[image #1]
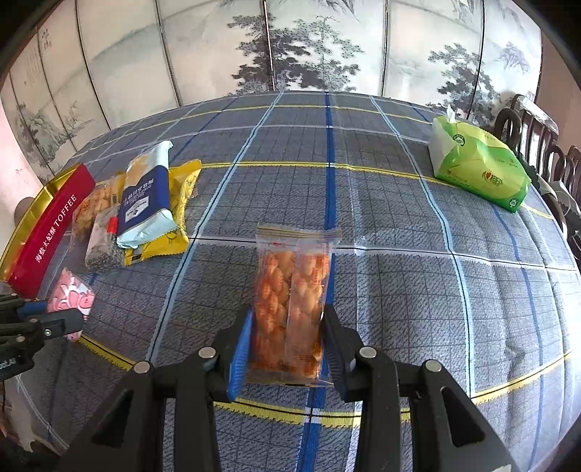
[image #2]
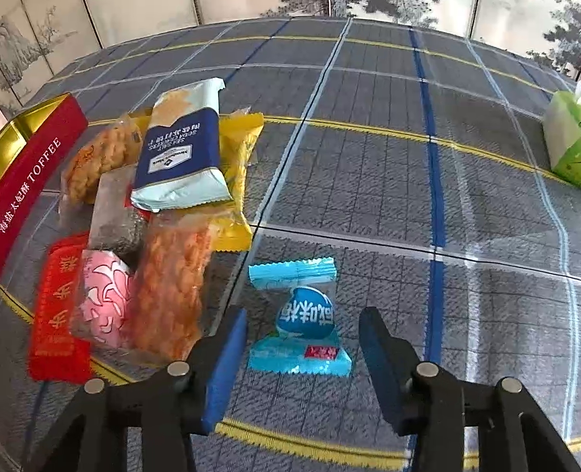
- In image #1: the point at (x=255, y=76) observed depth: 28.7in
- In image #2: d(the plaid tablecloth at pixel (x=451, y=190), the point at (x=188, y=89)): 8.2in
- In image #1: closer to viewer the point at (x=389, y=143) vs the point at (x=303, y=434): the point at (x=303, y=434)
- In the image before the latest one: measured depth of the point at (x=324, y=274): 4.6in
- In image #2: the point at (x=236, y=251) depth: 6.5in
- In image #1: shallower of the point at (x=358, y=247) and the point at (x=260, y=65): the point at (x=358, y=247)
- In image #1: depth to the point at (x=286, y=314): 4.3in
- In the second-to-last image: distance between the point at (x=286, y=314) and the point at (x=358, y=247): 3.0in
